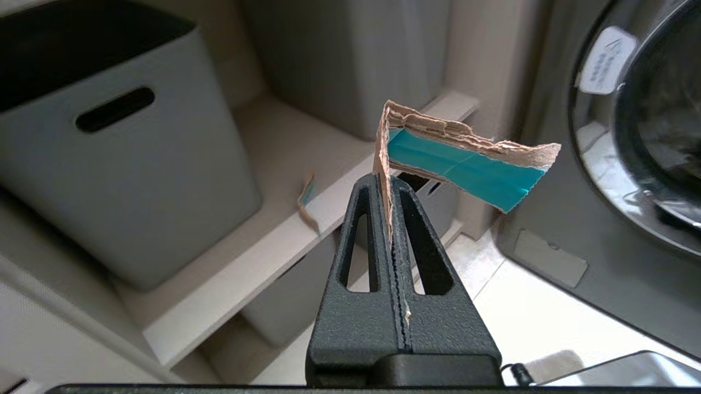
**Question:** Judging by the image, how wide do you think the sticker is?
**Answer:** ~5.2 cm

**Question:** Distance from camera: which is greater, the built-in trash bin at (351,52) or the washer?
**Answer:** the washer

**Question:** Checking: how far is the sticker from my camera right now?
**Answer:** ~51.0 cm

